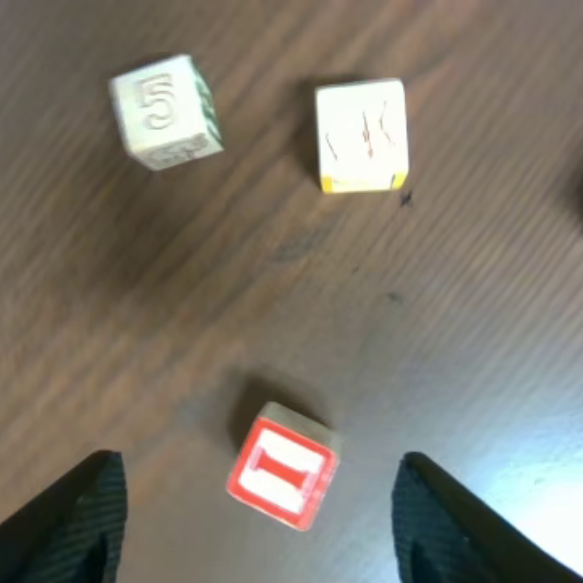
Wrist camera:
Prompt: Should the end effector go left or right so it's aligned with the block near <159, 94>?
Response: left

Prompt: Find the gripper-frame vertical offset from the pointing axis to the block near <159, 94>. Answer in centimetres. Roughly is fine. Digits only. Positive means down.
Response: -5

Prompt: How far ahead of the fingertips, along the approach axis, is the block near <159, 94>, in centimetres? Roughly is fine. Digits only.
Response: 13

